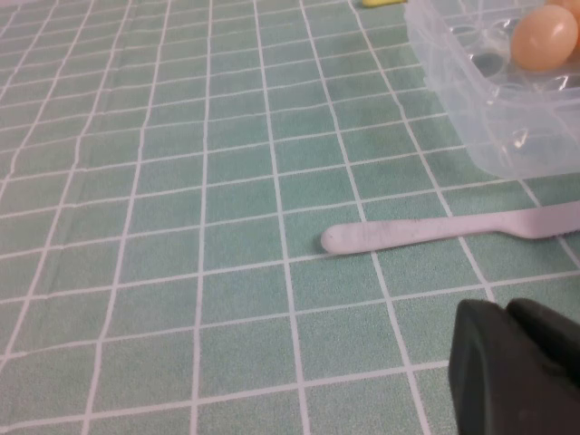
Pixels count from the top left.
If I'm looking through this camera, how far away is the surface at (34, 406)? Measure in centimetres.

23.8 centimeters.

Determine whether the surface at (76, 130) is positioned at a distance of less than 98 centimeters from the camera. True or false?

True.

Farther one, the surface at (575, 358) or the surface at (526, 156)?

The surface at (526, 156).

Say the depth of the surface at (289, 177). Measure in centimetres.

34.7 centimeters.

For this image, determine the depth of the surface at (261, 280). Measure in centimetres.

28.2 centimeters.

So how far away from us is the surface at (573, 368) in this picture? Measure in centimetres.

8.4 centimeters.

